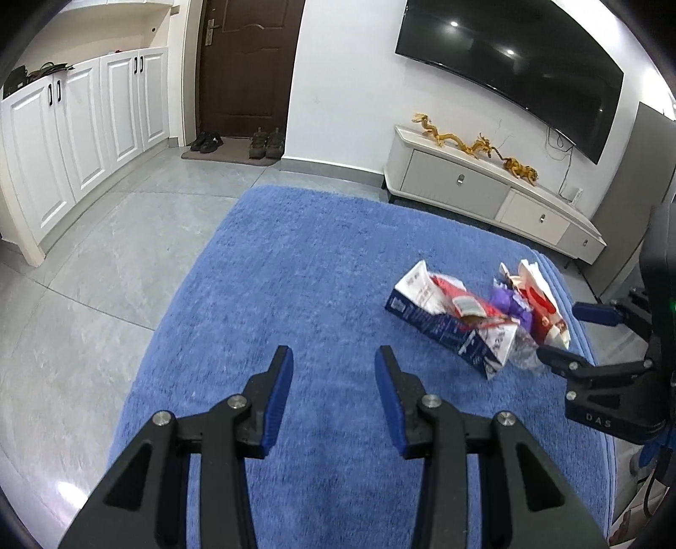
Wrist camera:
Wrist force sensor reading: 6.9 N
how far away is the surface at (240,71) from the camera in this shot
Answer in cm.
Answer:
133.2 cm
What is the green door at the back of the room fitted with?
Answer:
The door is brown; it has a metal handle.
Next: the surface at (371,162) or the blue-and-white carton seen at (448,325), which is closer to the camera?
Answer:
the blue-and-white carton seen at (448,325)
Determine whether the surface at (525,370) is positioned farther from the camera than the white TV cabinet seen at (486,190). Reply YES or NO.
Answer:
NO
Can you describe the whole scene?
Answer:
The view shows a home interior with a grey tiled floor, white cupboards on the left and a brown door at the back. A blue rug covers much of the floor, with an open box and some wrappers lying on it. A low cabinet stands below a wall-mounted television, and black gripper fingers reach in from the bottom edge.
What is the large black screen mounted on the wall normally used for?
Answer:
It is normally used for watching programmes and videos.
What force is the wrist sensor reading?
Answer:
The wrist force sensor reads 6.9 N.
